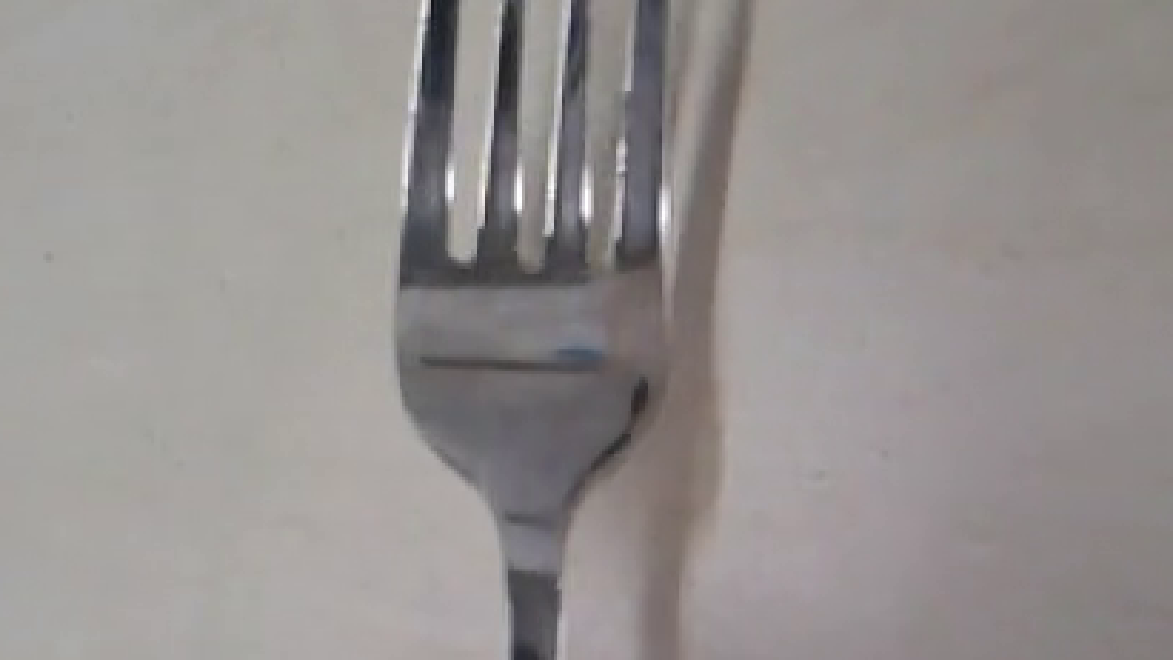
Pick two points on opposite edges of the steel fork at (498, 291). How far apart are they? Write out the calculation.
Actual size ≈ 2.6 cm
Edges: (400, 291), (663, 291)
Size in the image = 663 − 400 = 263 px
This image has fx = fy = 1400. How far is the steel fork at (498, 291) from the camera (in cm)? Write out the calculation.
Distance = focal length × actual size / size in the image = 1400 × 2.6 / 263 = 13.8 cm
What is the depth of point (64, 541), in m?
0.178
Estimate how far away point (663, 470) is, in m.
0.157
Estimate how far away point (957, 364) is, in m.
0.150
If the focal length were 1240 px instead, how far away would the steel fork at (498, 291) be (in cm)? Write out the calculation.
Distance = focal length × actual size / size in the image = 1240 × 2.6 / 263 = 12.3 cm
